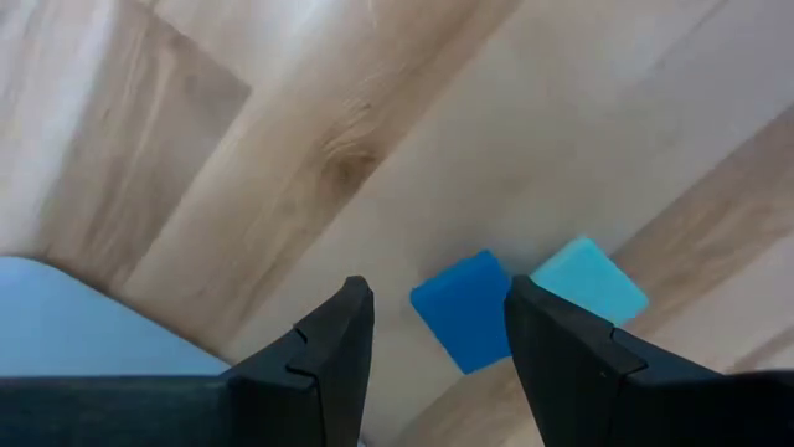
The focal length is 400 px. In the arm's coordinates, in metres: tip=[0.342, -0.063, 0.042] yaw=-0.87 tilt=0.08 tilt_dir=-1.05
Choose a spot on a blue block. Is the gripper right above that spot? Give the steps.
Blue block: at (465, 311)
Spot straight below the gripper: (421, 242)
Gap right in the picture: about 0.013 m
Gap up in the picture: about -0.017 m
Picture right, in the arm's axes = (cos(yaw), sin(yaw)) = (cos(-0.87), sin(-0.87)) = (0.645, -0.764)
Picture up, in the arm's axes = (-sin(yaw), cos(yaw)) = (0.764, 0.645)
Move = gap right * picture right + gap up * picture up = 0.013 * (0.645, -0.764) + (-0.017) * (0.764, 0.645) = (-0.005, -0.021) m
Target = tip + move = (0.342, -0.063) + (-0.005, -0.021) = (0.337, -0.084) m
Length of the move = sqrt((-0.005)^2 + (-0.021)^2) = 0.022 m
Lined up (within 0.02 m)? 0.022 >= 0.02, so no
